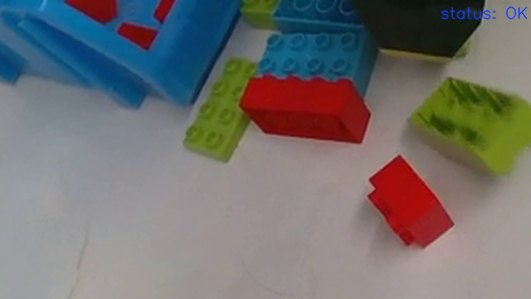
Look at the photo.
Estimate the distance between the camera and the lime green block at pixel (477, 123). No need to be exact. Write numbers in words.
thirty centimetres
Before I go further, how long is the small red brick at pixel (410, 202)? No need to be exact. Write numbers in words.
four centimetres
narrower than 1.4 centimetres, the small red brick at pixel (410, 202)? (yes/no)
no
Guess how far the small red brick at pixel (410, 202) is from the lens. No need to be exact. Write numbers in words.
thirty centimetres
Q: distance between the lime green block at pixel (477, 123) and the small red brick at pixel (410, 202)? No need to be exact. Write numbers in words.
five centimetres
